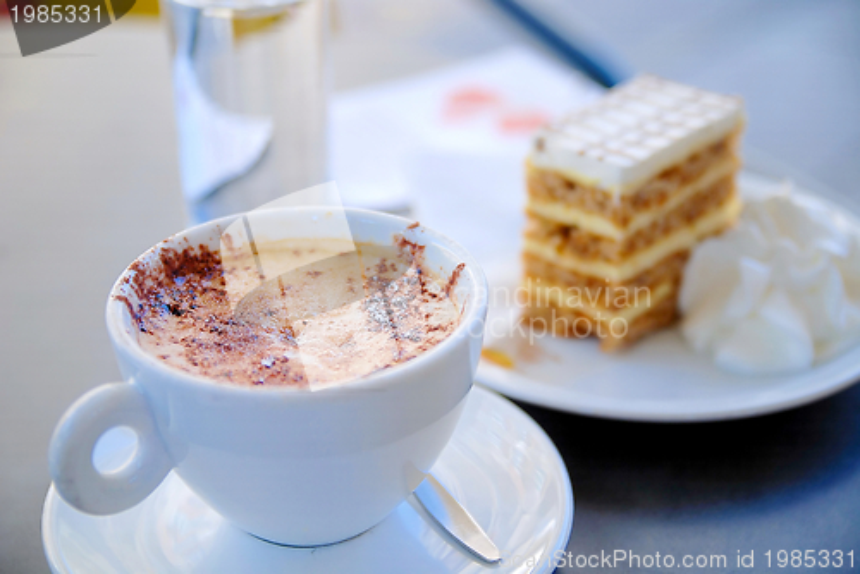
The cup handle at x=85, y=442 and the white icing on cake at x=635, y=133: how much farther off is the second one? 18.3cm
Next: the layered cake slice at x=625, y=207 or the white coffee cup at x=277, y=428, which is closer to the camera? the white coffee cup
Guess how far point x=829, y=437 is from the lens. 39.4cm
